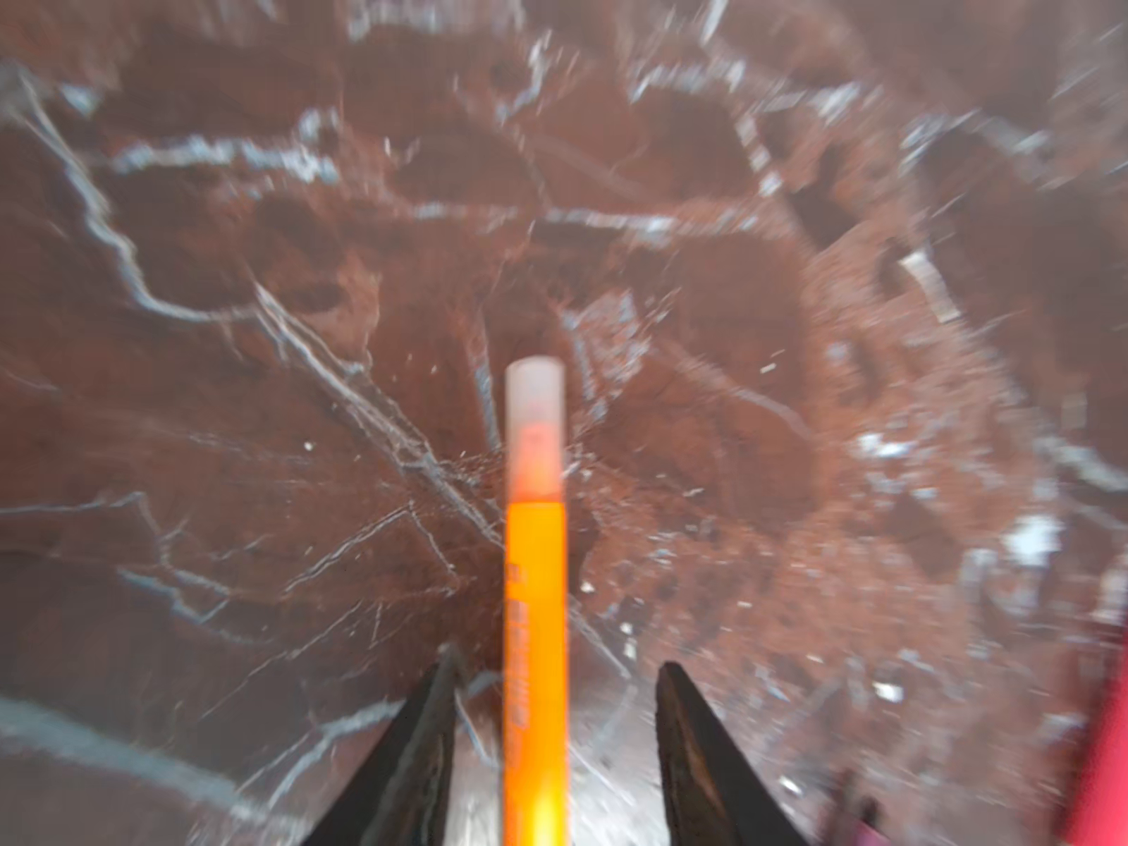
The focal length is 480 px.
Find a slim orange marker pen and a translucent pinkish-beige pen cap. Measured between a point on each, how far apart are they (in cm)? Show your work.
Slim orange marker pen: pixel (537, 518), depth: about 11.7 cm
Translucent pinkish-beige pen cap: pixel (532, 374), depth: about 13.1 cm
Difference across the image: about 3.4 cm
Depth difference = 13.1 - 11.7 = 1.4 cm
Total distance = sqrt(difference across the image^2 + depth difference^2) = sqrt(3.4^2 + 1.4^2) = 3.7 cm
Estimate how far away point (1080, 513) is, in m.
0.173
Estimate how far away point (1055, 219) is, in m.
0.193
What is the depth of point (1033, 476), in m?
0.171
